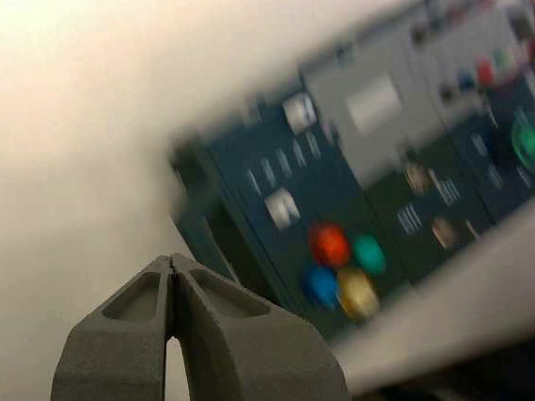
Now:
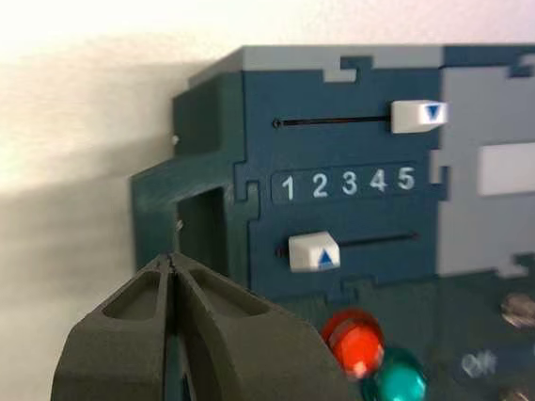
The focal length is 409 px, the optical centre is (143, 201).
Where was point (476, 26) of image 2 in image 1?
out of view
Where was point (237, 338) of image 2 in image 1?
on the gripper
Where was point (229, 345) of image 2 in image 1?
on the gripper
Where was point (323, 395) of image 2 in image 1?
on the gripper
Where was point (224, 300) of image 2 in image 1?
on the gripper
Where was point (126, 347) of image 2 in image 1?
on the gripper
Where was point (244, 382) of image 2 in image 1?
on the gripper
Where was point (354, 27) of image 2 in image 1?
out of view
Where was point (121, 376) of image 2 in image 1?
on the gripper
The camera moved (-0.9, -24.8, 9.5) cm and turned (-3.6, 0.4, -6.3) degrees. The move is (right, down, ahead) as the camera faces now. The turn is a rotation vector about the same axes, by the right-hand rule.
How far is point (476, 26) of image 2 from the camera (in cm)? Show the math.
In image 1: out of view, so can't triangulate
Depth by eye ≈ 20.8 cm
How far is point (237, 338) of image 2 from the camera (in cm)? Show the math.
In image 1: it moves with the camera, so can't triangulate
Depth by eye ≈ 7.8 cm
